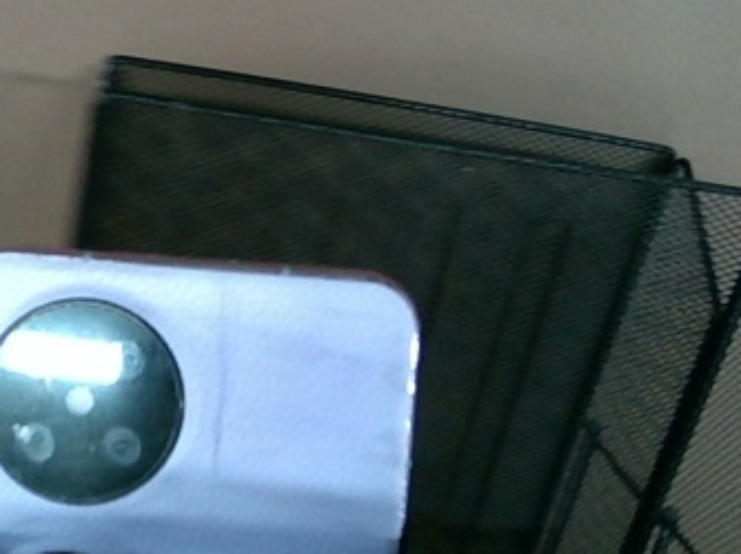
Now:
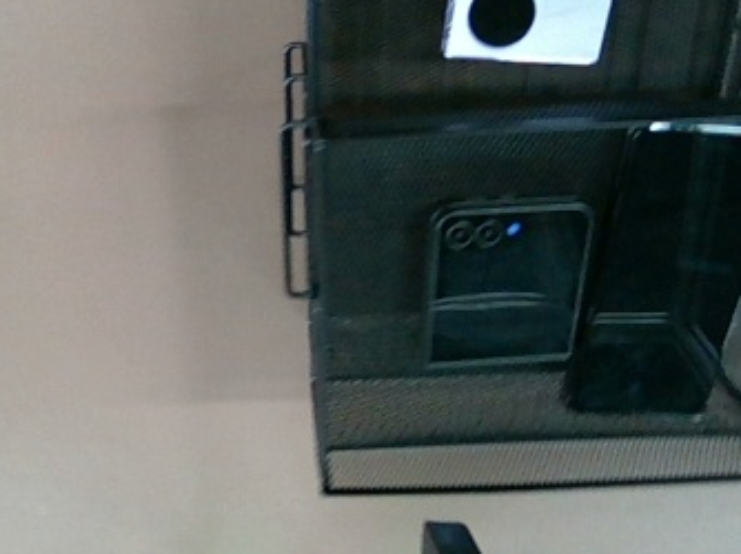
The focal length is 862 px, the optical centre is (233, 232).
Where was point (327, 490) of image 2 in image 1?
out of view
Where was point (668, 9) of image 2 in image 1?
[512, 395]
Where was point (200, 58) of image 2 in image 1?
out of view
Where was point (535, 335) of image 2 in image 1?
out of view
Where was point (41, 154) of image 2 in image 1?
out of view
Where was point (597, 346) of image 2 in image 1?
out of view
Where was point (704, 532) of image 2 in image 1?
out of view
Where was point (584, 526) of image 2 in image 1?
out of view
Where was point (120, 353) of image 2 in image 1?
out of view
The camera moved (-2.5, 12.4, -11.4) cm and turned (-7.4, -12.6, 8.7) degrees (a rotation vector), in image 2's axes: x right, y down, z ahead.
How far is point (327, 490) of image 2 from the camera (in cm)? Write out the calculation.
In image 1: out of view, so can't triangulate
Depth ≈ 44.8 cm
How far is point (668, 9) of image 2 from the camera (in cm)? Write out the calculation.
In image 1: (512, 395)
Lens distortion: small
With the camera's turn undone = (512, 395) rotated by (7.4, 12.6, -8.7) degrees = (751, 230)
Shift in y = 230 - 9 = 221 px
Pixels from centre = 230 - 232 = -2 px
Depth = (focal length × move down - pixels from centre × move ahead) / shift = (862 × 12.4 - (-2) × (-11.4)) / 221 = (10688.8 - 22.8) / 221 = 10666 / 221 = 48.3 cm
